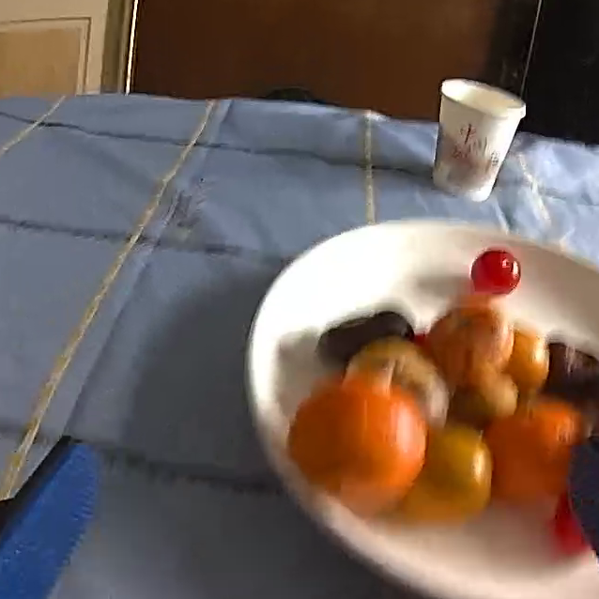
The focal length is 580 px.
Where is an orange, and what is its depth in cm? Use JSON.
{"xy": [359, 433], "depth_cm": 18.1}
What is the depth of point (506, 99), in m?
0.465
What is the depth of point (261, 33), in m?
1.168
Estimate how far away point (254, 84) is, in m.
1.226
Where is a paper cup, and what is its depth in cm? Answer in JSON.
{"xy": [479, 119], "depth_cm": 43.2}
